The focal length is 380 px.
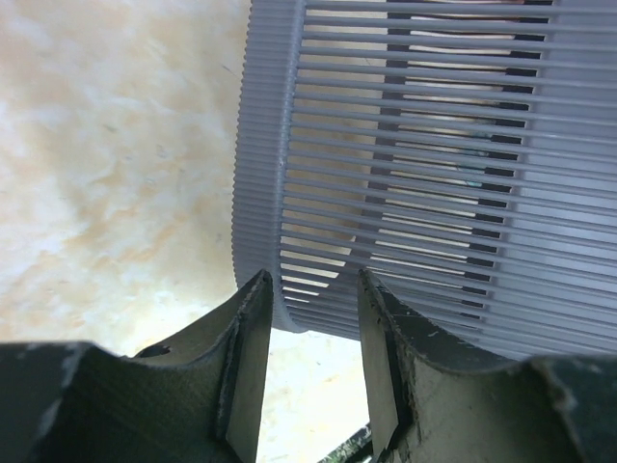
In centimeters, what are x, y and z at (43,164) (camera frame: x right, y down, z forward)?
(-18.7, -4.7, 25.8)

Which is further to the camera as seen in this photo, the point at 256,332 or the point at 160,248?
the point at 160,248

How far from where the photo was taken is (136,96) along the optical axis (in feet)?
0.936

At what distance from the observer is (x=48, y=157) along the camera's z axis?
259mm

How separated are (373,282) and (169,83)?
0.254 meters

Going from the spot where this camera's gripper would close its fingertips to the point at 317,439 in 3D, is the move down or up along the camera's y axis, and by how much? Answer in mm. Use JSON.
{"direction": "down", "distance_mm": 175}

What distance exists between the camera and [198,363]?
6.3cm

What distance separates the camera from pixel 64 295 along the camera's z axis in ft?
0.860

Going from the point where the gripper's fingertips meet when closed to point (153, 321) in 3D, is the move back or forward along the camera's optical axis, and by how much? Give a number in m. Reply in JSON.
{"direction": "forward", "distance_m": 0.139}

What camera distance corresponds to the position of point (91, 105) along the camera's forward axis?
27.1 cm

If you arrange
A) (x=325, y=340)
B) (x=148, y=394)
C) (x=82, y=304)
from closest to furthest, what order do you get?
(x=148, y=394) < (x=82, y=304) < (x=325, y=340)

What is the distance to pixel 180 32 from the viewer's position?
30.0 centimetres

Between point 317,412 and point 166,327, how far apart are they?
16.2 centimetres

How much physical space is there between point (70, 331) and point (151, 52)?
0.710 ft

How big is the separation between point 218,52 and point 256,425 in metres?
0.298

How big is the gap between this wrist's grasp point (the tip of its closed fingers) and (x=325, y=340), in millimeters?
223

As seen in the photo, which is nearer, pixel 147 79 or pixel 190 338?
pixel 190 338

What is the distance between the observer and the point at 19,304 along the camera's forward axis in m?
0.251

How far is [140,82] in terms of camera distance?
286mm

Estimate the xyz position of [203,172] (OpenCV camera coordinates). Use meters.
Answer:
(-0.090, -0.049, 0.307)

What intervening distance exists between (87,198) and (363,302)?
0.774 feet

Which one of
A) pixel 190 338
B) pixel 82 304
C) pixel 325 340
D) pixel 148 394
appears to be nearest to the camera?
pixel 148 394

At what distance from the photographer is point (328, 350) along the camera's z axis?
357 mm

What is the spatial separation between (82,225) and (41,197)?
0.031 m

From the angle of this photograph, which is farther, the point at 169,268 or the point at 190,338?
the point at 169,268

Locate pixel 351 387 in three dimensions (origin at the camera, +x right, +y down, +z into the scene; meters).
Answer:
(0.037, 0.152, 0.368)

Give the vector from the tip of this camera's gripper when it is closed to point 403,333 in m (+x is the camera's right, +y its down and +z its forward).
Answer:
(0.019, 0.004, -0.064)
